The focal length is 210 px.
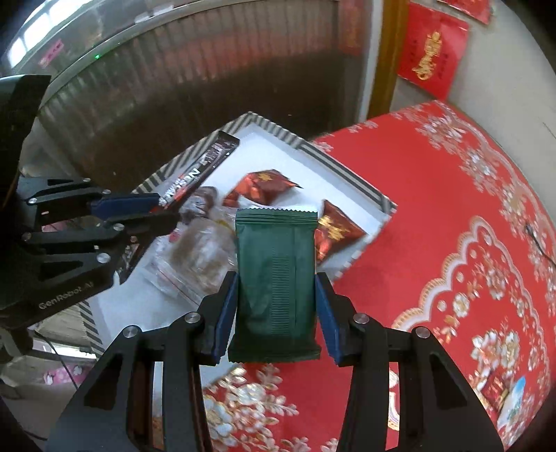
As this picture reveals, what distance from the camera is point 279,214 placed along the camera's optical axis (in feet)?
0.431

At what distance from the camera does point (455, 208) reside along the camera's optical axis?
0.676 feet

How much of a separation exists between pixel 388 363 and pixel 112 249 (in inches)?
5.17

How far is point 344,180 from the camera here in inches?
8.25

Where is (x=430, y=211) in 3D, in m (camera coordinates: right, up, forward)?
(0.187, 0.020, 0.208)

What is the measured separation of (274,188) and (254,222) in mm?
82

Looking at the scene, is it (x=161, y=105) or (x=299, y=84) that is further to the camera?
(x=299, y=84)

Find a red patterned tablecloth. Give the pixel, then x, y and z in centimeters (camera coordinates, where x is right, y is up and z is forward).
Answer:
(452, 209), at (22.9, 2.4, 20.6)

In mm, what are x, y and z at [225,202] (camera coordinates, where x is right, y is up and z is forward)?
(-50, 24, 207)

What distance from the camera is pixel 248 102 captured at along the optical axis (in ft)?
1.227

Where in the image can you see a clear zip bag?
(194,257)

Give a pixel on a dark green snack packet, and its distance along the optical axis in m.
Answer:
(276, 264), 0.119 m

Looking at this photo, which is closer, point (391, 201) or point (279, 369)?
point (279, 369)

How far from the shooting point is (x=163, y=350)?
0.062 meters

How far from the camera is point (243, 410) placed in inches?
5.33

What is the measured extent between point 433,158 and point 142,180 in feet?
1.691

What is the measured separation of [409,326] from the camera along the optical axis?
0.156 m

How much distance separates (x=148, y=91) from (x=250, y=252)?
0.324 metres

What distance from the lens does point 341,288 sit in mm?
181

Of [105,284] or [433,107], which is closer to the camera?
[105,284]
